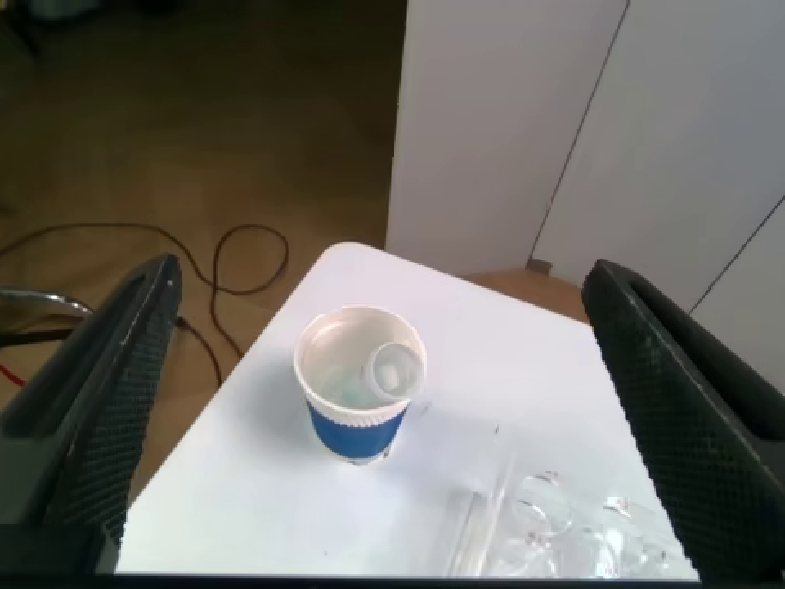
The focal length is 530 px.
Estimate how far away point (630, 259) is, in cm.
126.9
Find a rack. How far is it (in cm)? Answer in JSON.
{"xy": [556, 524], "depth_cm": 30.6}
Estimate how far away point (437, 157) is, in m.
1.131
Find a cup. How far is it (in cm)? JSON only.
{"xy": [362, 388], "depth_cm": 31.9}
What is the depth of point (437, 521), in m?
0.335
